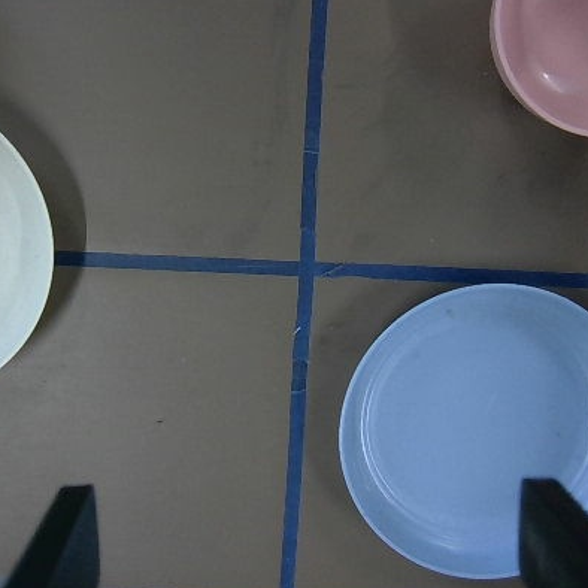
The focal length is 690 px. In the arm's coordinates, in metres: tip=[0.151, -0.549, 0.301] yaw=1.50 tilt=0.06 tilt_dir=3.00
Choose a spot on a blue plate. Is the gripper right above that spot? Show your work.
Blue plate: pixel (496, 385)
Spot straight below the gripper: (270, 311)
Offset right in the picture ≈ 0.152 m
Offset up in the picture ≈ -0.054 m
Picture right, in the arm's axes = (cos(yaw), sin(yaw)) = (cos(1.50), sin(1.50)) = (0.071, 0.997)
Picture up, in the arm's axes = (-sin(yaw), cos(yaw)) = (-0.997, 0.071)
Move = offset right × picture right + offset up × picture up = 0.152 × (0.071, 0.997) + (-0.054) × (-0.997, 0.071) = (0.065, 0.148) m
New position = tip + move = (0.151, -0.549) + (0.065, 0.148) = (0.216, -0.401) m
Length of the move = √(0.065² + 0.148²) = 0.162 m
Lined up (within 0.02 m)? 0.162 ≥ 0.02, so no
